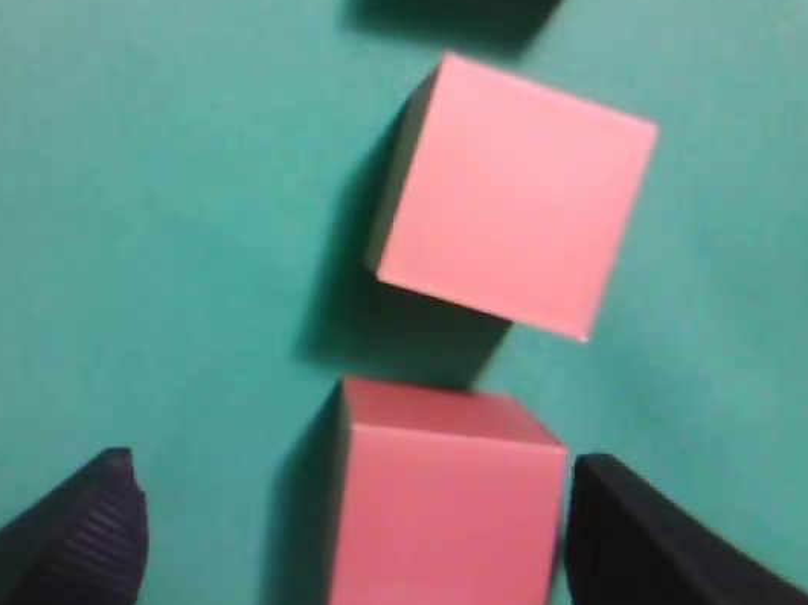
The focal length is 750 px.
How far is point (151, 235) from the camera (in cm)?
12.6
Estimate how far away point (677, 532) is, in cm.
9.1
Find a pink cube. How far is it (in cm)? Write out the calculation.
Location: (450, 474)
Edge pixels: (340, 506), (556, 525)
Span in the image = √((556 − 340)² + (525 − 506)²) = 217 px
Actual span ≈ 3.1 cm
Depth = focal length × actual span / span in the image = 750 × 3.1 / 217 = 10.7 cm
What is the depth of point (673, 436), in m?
0.14
